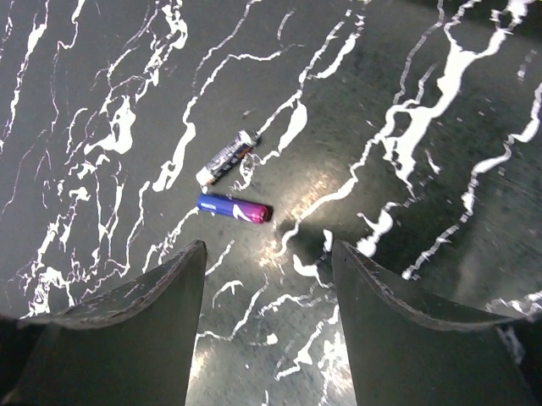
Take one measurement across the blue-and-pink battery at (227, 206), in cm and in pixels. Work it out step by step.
Real size ≈ 4.6 cm
Edges: (197, 199), (271, 216)
Apparent size = √((271 − 197)² + (216 − 199)²) = 76 px
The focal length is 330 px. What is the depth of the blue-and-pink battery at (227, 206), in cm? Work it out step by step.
Depth = focal length × real size / apparent size = 330 × 4.6 / 76 = 20.0 cm
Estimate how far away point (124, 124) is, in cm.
23.2
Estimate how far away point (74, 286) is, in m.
0.262
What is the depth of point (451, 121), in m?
0.150
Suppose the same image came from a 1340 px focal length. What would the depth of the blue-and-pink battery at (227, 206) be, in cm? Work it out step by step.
Depth = focal length × real size / apparent size = 1340 × 4.6 / 76 = 81.1 cm
